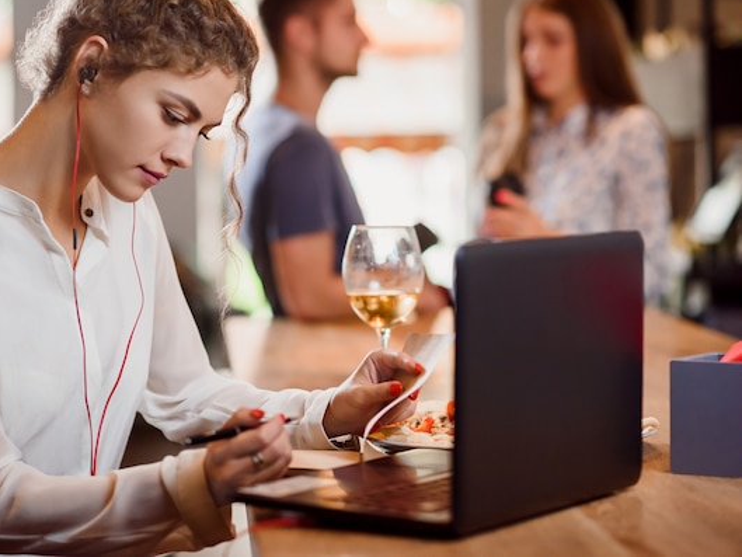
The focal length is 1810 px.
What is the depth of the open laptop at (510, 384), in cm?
164.3
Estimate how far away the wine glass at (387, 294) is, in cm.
221.9
